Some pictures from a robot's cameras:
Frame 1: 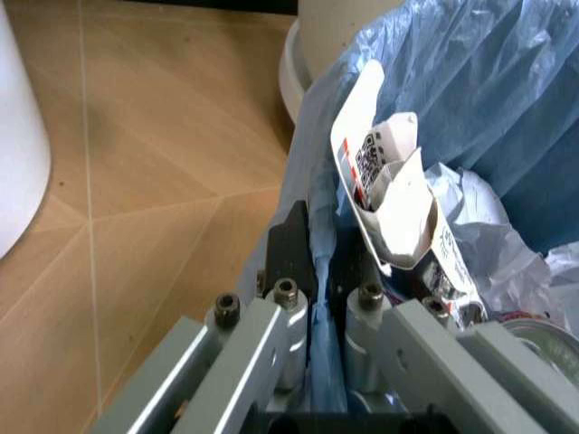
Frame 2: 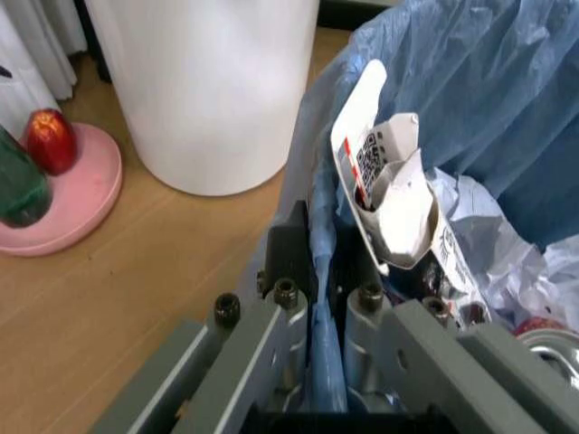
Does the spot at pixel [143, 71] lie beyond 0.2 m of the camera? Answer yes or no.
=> Yes.
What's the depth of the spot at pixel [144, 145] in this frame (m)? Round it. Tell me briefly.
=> 0.49 m, roughly.
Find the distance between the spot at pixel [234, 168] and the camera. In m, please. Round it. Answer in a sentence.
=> That's 0.49 m.
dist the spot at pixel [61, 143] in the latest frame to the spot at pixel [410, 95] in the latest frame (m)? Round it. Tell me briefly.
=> Roughly 0.54 m in a straight line.
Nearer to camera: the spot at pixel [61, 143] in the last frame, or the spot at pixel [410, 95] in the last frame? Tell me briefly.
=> The spot at pixel [410, 95] in the last frame.
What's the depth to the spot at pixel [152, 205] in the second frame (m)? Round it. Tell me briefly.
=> About 0.50 m from the camera.
